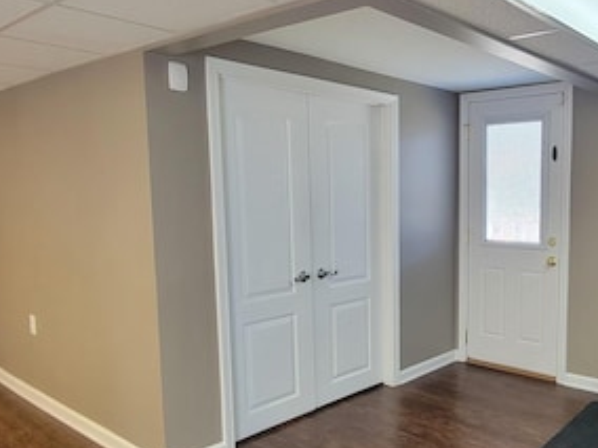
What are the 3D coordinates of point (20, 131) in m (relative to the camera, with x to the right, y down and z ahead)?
(-1.67, -0.57, 4.13)

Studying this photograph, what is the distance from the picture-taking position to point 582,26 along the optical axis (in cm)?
218

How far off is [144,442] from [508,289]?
262 centimetres

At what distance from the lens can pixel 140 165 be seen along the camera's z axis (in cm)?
294

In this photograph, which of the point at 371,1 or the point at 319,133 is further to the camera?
the point at 319,133

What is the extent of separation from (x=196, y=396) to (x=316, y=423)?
32.8 inches

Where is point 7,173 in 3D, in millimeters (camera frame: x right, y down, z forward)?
(-1845, -326, 4372)

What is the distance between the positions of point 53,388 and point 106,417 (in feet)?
2.46

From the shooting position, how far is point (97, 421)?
3574 millimetres

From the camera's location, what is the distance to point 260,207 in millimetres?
3379

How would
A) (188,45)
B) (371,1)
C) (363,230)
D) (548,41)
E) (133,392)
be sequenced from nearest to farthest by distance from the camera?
(371,1) → (548,41) → (188,45) → (133,392) → (363,230)

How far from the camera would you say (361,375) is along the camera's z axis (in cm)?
399

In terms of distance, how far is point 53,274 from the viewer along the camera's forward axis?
3.93m

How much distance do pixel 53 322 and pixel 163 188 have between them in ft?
5.18

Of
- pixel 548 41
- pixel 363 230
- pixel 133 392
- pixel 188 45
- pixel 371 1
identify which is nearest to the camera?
pixel 371 1

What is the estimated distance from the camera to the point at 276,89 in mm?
3391

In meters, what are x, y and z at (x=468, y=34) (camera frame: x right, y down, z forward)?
(0.66, -0.74, 2.14)

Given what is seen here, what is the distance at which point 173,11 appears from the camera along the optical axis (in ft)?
7.23

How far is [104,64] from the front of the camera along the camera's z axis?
10.3ft

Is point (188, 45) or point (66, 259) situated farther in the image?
point (66, 259)

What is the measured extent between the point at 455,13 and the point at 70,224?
2.59 m

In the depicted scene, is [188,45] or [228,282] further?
[228,282]

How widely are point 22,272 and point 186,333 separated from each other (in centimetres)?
181
